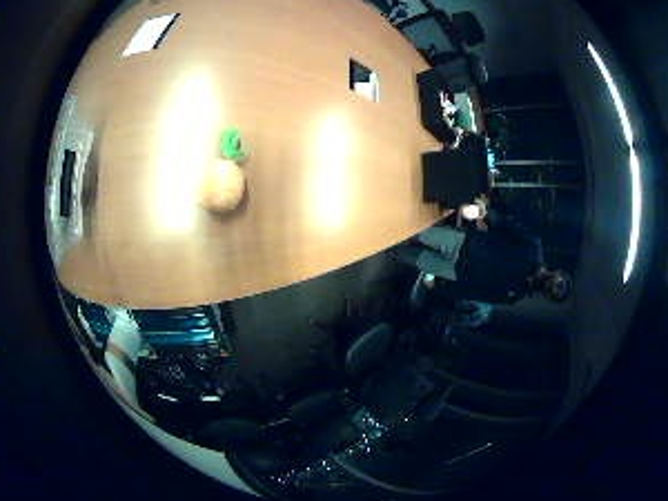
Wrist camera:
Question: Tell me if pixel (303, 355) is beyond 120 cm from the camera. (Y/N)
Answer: Y

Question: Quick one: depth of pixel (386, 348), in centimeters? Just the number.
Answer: 149.3

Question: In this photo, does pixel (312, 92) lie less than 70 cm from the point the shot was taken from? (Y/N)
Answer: Y

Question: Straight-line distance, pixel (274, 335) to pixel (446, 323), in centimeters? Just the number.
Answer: 173.0

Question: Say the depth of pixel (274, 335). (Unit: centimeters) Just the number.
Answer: 137.2

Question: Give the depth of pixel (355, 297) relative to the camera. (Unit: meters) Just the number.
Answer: 1.854

